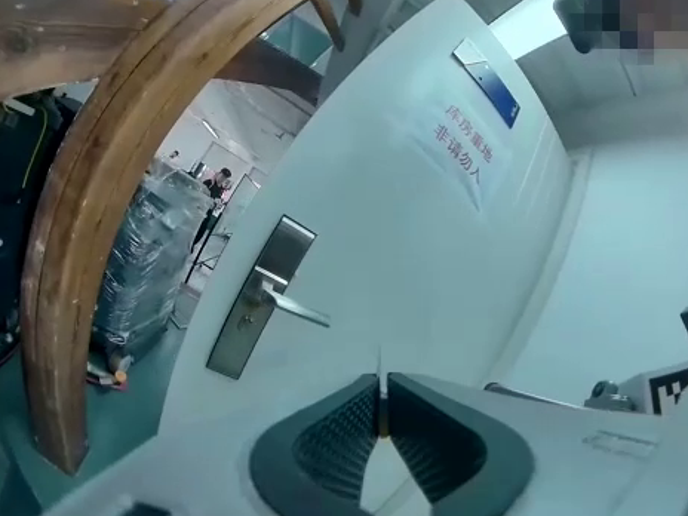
| width across the lock plate | 67 mm |
| Euclidean distance the paper sign @ (460, 146) to the lock plate @ (257, 298) | 568 mm |
